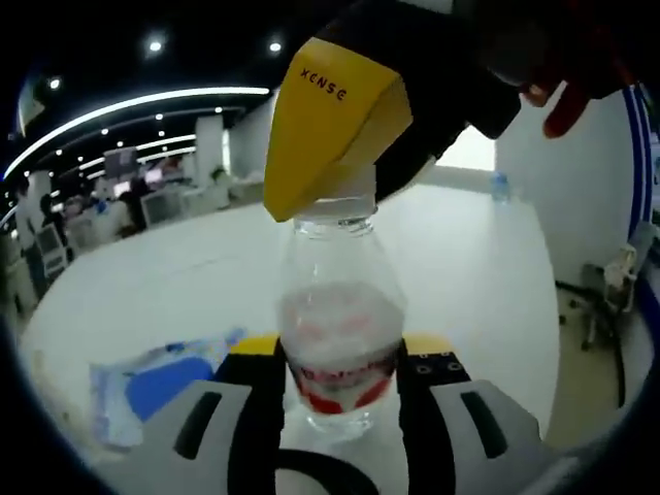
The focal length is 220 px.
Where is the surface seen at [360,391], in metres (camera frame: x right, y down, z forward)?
(0.010, 0.067, 0.081)

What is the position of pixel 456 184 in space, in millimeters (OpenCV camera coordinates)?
(1182, -586, 1929)

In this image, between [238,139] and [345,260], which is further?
[238,139]

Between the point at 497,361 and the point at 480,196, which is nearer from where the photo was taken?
the point at 497,361

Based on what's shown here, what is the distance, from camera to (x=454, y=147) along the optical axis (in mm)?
1836

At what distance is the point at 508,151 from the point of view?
1402 mm

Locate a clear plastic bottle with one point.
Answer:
(340, 309)

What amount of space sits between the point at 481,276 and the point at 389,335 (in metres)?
0.313

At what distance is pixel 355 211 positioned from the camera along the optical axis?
0.220ft

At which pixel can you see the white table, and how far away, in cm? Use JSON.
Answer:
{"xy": [186, 278], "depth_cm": 33.3}

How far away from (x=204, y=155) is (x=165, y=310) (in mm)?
5674

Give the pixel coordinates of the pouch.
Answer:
(154,386)

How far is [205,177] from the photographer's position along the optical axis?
14.985 ft

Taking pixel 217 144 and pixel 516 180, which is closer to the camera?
pixel 516 180

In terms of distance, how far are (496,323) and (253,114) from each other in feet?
18.546

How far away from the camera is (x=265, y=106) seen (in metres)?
3.958

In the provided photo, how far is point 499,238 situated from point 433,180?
1868 millimetres

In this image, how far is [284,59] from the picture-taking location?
2782mm

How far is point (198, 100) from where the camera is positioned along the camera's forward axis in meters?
3.374

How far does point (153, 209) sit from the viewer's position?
4.715ft
